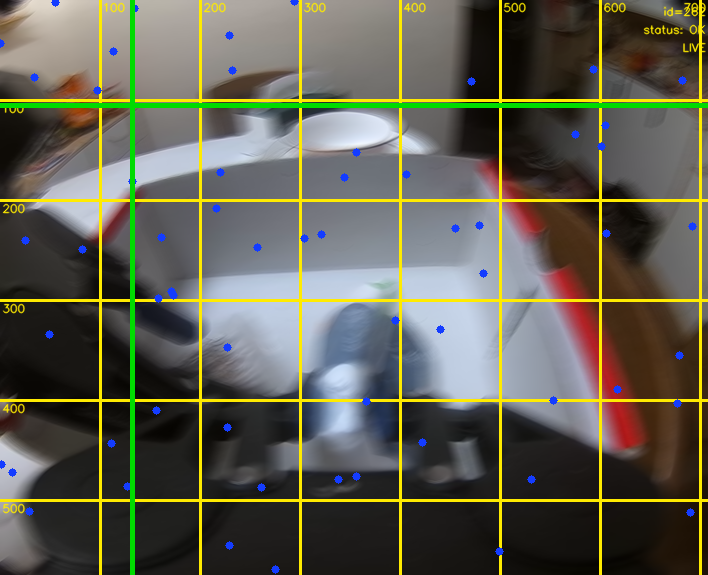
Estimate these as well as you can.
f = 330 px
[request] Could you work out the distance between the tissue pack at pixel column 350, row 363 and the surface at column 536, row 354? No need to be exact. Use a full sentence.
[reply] The direct distance between the tissue pack at pixel column 350, row 363 and the surface at column 536, row 354 works out to 11 centimetres.
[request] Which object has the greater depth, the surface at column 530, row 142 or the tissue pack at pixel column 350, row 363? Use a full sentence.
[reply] Seen from the camera, of the surface at column 530, row 142 and the tissue pack at pixel column 350, row 363 the further one is the surface at column 530, row 142.
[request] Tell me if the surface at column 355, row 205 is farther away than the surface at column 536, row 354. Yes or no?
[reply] yes
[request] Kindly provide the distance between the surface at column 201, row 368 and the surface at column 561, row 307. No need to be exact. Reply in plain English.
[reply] Straight-line distance, the surface at column 201, row 368 to the surface at column 561, row 307: 21 centimetres.
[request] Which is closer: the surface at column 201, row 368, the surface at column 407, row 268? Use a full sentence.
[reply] Between the surface at column 407, row 268 and the surface at column 201, row 368, the nearer to the camera turns out to be the surface at column 201, row 368.
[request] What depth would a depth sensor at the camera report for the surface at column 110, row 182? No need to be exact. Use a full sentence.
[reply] From where the picture was taken, the surface at column 110, row 182 is about 49 centimetres away.
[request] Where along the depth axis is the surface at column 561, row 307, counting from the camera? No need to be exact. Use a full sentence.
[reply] From the viewpoint of this photo, the surface at column 561, row 307 is 13 centimetres away.
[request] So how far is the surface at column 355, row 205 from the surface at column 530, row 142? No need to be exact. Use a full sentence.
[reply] The actual distance between the surface at column 355, row 205 and the surface at column 530, row 142 is close to 283 centimetres.
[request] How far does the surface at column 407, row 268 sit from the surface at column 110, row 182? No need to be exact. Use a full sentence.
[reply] A straight line from the surface at column 110, row 182 to the surface at column 407, row 268 would be 59 centimetres long.
